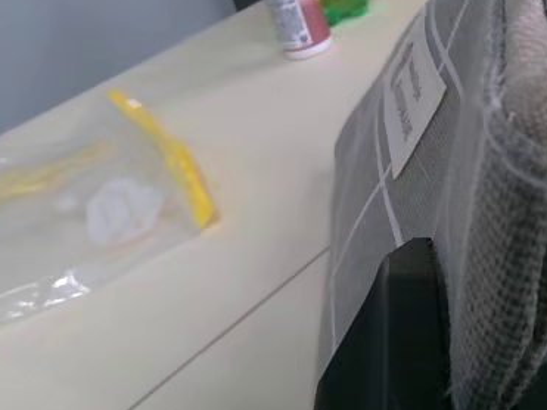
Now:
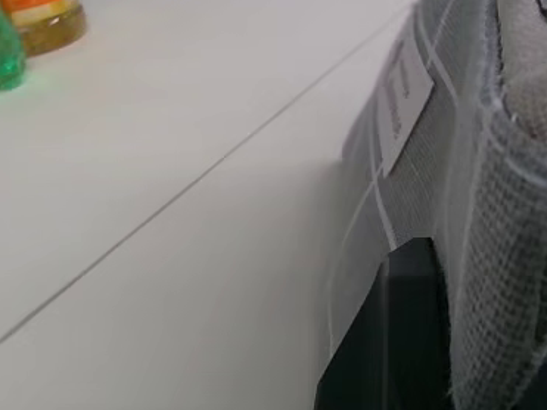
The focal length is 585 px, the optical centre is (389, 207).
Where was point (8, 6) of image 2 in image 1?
out of view
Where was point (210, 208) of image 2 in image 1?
out of view
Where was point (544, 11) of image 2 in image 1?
on the gripper
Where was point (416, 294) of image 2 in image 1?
on the gripper
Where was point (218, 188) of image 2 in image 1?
out of view
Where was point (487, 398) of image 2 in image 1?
on the gripper
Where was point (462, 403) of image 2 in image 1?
on the gripper
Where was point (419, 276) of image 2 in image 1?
on the gripper
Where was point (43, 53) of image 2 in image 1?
out of view
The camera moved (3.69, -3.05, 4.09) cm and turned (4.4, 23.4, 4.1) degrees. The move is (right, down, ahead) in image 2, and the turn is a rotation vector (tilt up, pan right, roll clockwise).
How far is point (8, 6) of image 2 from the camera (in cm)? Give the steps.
Same point in image 1: out of view, so can't triangulate
Depth ≈ 41.8 cm
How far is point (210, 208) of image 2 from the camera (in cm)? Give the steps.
Same point in image 1: out of view, so can't triangulate
Depth ≈ 24.8 cm
